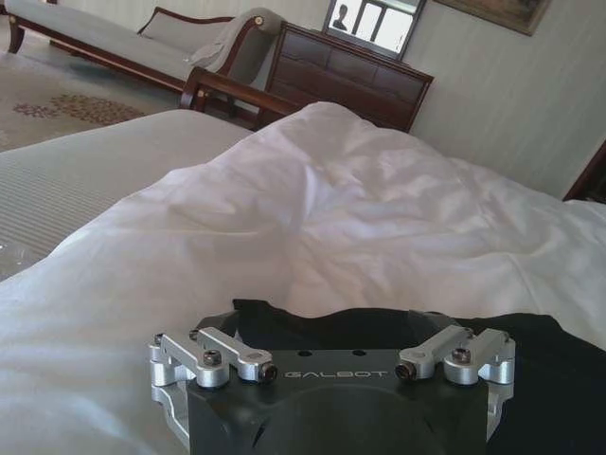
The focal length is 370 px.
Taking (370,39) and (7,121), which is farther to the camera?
(370,39)

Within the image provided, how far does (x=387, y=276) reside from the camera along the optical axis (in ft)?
1.452

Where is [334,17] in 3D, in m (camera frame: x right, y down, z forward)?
(0.238, -1.726, 2.977)

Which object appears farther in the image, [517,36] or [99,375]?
[517,36]

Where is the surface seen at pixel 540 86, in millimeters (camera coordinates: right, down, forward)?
(1897, -1177, 2987)

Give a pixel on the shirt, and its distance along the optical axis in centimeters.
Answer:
(530, 378), 31.4 centimeters

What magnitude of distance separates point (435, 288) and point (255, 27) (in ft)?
8.311

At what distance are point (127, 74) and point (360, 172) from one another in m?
2.966

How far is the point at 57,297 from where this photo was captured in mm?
188

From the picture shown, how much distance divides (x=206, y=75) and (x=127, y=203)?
1.302 meters

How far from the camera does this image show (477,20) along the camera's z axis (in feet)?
9.429

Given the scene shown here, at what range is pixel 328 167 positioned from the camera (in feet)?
2.173

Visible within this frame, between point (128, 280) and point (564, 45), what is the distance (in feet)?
12.059

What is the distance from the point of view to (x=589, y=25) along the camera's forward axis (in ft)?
9.119

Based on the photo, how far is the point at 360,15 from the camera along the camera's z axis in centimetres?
295.2

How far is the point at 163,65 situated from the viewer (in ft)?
8.686

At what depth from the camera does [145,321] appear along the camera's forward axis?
0.201m

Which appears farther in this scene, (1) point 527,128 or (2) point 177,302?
(1) point 527,128
